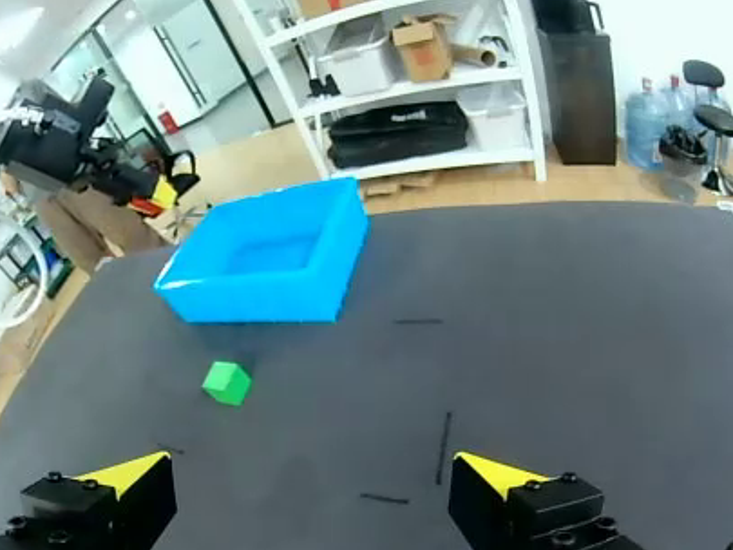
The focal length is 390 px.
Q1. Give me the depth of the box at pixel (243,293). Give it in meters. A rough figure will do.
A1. approximately 0.39 meters

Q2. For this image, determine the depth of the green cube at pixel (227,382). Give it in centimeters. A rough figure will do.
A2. approximately 35 centimeters

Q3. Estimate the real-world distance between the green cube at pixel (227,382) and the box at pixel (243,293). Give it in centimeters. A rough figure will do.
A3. approximately 9 centimeters

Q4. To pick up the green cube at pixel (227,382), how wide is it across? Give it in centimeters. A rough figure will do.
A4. approximately 4 centimeters

